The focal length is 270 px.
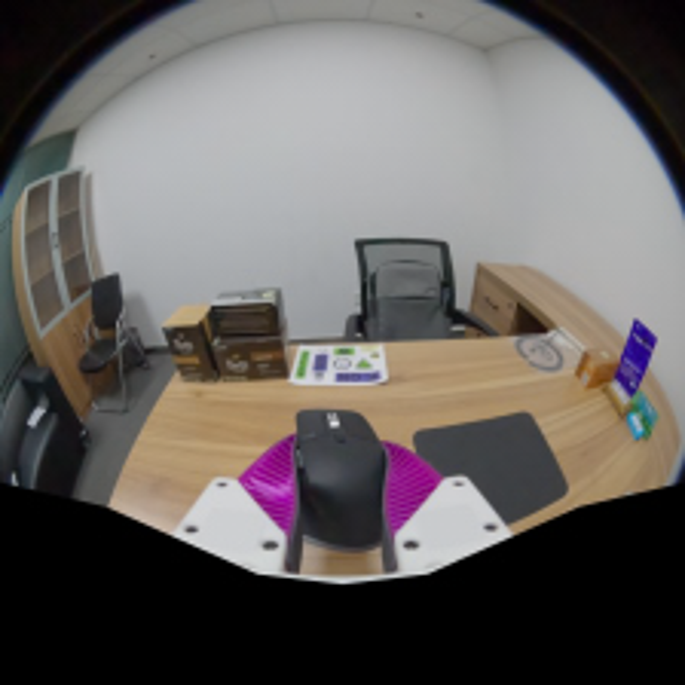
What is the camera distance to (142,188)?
1.221m

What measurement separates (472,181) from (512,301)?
0.912 m

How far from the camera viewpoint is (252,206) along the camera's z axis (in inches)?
55.87

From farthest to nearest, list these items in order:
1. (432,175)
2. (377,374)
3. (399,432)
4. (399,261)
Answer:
(432,175) > (399,261) > (377,374) > (399,432)

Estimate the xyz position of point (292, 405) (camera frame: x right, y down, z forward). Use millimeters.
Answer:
(-94, 118, 481)

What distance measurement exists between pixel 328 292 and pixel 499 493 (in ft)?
5.163

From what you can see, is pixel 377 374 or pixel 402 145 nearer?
pixel 377 374

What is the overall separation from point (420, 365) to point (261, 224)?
1.371 m

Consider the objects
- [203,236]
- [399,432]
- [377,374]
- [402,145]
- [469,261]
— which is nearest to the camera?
[399,432]

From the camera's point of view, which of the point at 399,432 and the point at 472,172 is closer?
the point at 399,432

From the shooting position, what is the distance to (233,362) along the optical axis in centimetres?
50.6

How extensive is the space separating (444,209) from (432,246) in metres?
0.608

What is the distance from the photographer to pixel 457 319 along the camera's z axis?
3.587ft

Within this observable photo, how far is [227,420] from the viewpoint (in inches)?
17.49

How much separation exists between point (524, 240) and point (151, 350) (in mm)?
3025

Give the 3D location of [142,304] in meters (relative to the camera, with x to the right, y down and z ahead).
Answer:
(-1.625, -0.300, 1.694)

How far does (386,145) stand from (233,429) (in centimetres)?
160.6

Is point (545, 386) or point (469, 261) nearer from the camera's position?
point (545, 386)

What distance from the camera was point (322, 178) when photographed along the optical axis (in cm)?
135.7

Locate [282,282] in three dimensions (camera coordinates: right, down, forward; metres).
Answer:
(-0.390, -0.380, 1.686)

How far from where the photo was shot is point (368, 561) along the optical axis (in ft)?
0.785

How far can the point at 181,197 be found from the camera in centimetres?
132.5

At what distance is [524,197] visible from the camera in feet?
4.069
